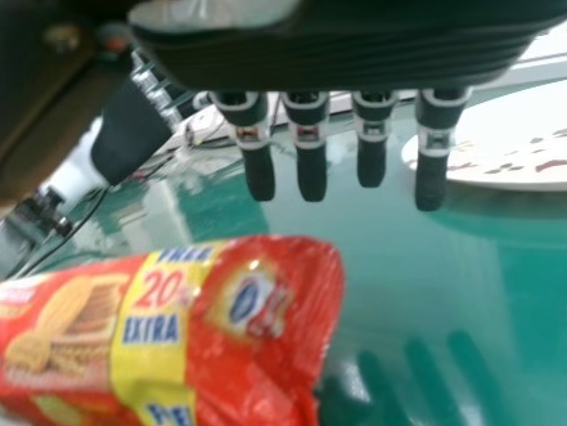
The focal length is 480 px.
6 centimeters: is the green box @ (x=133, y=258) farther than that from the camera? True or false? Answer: I can't find the green box in this picture.
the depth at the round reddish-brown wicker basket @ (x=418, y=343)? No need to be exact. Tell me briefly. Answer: I can't find the round reddish-brown wicker basket in this picture.
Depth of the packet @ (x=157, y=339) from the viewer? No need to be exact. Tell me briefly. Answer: The packet @ (x=157, y=339) is at a depth of 12 centimeters.
